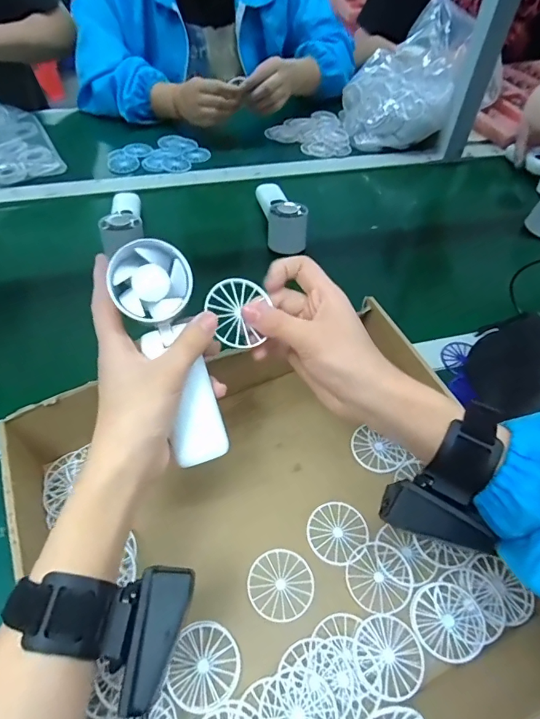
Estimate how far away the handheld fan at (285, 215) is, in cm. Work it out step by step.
Edge pixels: (275, 183), (292, 255)
True size ~ 10.8 cm
Apparent size = sqrt((292 - 275)**2 + (255 - 183)**2) = 74 px
Focal length ~ 450 px
Depth = focal length * true size / apparent size = 450 * 10.8 / 74 = 65.7 cm
